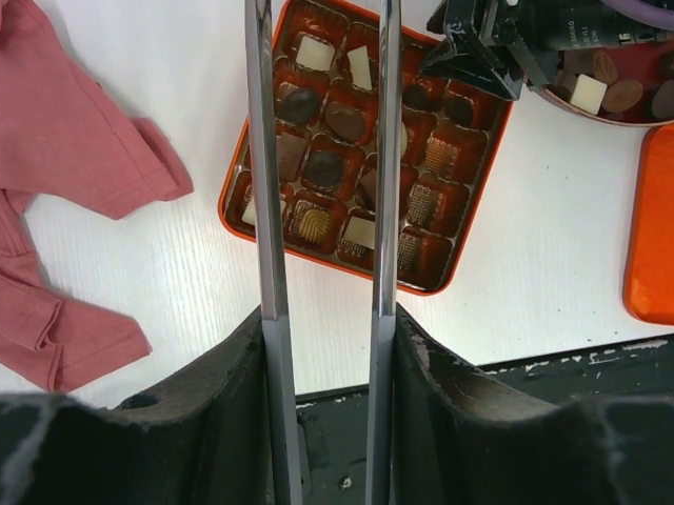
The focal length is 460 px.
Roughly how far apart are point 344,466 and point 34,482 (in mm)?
408

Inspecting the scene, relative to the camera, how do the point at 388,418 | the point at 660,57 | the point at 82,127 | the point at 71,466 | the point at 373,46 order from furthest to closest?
1. the point at 660,57
2. the point at 373,46
3. the point at 82,127
4. the point at 388,418
5. the point at 71,466

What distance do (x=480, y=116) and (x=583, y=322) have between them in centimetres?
22.3

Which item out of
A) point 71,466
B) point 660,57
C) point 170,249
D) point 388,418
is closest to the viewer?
point 71,466

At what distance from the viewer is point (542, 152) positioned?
1.341 ft

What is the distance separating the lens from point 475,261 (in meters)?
0.408

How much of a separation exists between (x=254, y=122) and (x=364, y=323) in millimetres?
308

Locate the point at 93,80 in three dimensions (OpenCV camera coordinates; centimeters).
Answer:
(-18.2, -12.8, 33.7)

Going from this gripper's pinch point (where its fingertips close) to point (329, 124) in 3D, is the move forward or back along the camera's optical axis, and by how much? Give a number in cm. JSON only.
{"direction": "forward", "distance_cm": 19.3}

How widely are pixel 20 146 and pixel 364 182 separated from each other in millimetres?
247

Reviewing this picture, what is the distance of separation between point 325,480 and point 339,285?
0.172m

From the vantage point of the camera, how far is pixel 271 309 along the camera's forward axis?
0.112 metres

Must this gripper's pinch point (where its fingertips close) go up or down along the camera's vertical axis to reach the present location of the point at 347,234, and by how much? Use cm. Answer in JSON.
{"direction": "up", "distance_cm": 3.3}

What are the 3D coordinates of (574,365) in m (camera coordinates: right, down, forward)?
(0.225, 0.107, 0.428)

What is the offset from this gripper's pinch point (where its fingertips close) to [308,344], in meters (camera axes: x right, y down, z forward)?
(-0.023, 0.061, 0.246)

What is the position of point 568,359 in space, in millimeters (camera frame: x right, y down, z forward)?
(218, 101, 427)

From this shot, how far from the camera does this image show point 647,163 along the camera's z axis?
41.5cm

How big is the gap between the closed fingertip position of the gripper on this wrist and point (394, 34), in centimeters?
8.4

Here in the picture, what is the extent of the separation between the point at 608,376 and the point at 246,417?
0.452 meters

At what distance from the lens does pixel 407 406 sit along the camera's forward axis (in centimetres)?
9.3

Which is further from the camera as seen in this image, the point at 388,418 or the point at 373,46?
the point at 373,46

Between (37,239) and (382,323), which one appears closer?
(382,323)

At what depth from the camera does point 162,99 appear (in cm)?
36.4

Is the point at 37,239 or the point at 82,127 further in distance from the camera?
the point at 37,239

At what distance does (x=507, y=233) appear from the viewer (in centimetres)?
41.0

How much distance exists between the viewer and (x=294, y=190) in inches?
13.61

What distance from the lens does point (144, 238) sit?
371mm
